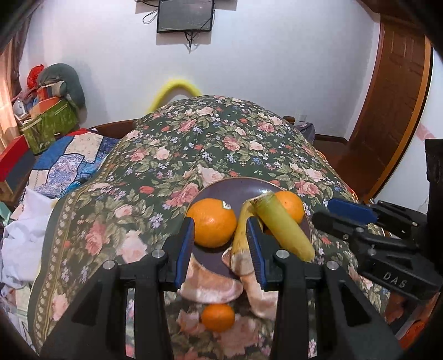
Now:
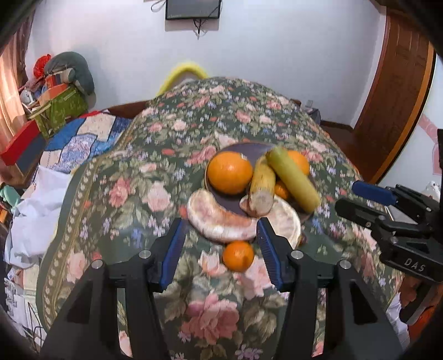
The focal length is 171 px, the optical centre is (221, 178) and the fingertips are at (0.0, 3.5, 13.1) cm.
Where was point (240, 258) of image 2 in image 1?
[220, 319]
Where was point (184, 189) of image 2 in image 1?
[160, 239]
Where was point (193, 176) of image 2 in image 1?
[171, 223]
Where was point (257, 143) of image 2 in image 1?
[245, 177]
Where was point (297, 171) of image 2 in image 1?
[289, 221]
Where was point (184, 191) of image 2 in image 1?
[161, 242]
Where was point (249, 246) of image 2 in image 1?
[229, 308]
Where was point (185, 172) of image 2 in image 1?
[163, 217]
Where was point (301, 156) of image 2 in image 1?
[295, 194]
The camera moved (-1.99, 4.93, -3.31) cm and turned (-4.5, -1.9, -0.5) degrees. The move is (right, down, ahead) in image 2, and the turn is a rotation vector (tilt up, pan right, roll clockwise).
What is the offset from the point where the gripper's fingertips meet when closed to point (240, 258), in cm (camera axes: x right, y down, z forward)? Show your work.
Match in image 1: (220, 319)
Lens distortion: too large to triangulate
Estimated depth ~ 17.4 cm
Right of the camera ~ 2.1 cm
Down from the camera ~ 8.9 cm
Offset = (right, down, depth) - fingertips = (2.1, 8.9, 17.4) - (0.0, 3.5, 13.1) = (2.1, 5.4, 4.3) cm
Is that point where the fingertips would close? no
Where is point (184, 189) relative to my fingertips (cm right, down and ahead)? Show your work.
Match in image 1: (160, 239)
Lens distortion: too large to triangulate
Estimated depth ~ 25.2 cm
Right of the camera = (x - centre x) * depth / focal length = (184 - 221) * 25.2 / 171 = -5.5 cm
Down from the camera = (y - centre y) * depth / focal length = (189 - 178) * 25.2 / 171 = 1.6 cm
Offset = (right, down, depth) - fingertips = (-5.5, 1.6, 25.2) - (0.0, 3.5, 13.1) = (-5.5, -1.9, 12.1) cm
Is that point where the fingertips would close? no
